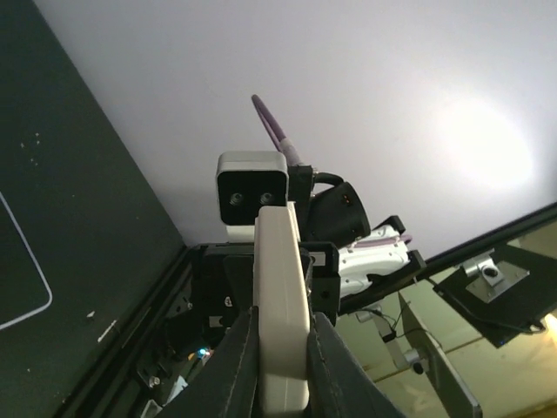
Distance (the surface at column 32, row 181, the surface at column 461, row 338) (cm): 306
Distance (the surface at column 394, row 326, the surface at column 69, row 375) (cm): 81
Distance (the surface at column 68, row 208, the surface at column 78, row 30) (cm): 45
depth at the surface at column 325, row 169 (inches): 30
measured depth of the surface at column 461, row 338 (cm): 270
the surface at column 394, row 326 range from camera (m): 0.94
